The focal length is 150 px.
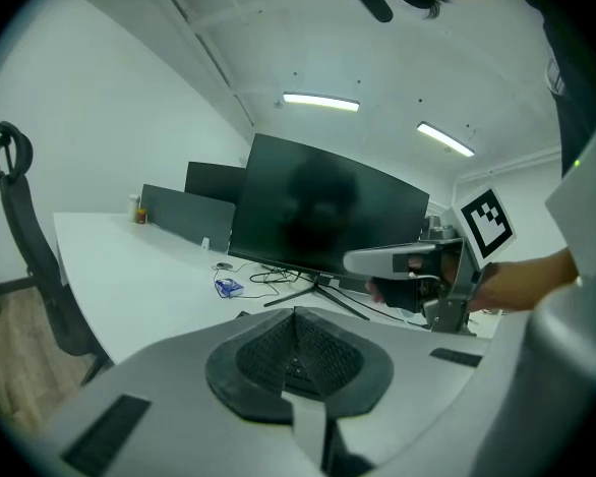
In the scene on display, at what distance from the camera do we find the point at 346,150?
3.023 metres

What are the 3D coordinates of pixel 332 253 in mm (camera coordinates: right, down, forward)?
(102, 46, 453)

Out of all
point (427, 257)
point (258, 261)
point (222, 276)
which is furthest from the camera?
point (222, 276)

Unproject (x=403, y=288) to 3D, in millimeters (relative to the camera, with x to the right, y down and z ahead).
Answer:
(127, 61, 162)

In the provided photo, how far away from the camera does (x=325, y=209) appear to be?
1.389ft

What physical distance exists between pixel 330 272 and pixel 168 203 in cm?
95.2

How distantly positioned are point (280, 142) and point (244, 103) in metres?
3.795

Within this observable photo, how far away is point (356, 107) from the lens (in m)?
1.783

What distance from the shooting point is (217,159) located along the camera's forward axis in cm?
248.8

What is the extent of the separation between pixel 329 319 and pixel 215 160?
10.481 feet

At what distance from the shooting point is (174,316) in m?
0.254

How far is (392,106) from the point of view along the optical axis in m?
1.968

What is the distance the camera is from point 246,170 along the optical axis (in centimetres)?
38.4

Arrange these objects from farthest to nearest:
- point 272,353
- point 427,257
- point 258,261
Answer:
1. point 258,261
2. point 427,257
3. point 272,353

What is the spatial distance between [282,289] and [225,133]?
327.0 cm

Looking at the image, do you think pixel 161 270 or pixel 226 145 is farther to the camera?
pixel 226 145

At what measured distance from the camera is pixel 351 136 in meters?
2.927

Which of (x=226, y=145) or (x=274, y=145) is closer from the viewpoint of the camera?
(x=274, y=145)

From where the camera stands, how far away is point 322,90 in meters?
2.077

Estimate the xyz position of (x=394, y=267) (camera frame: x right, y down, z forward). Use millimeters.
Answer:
(92, 29, 134)

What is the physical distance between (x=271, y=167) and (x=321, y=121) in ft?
11.911

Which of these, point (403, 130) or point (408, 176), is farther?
point (408, 176)

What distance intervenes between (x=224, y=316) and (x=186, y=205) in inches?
26.72
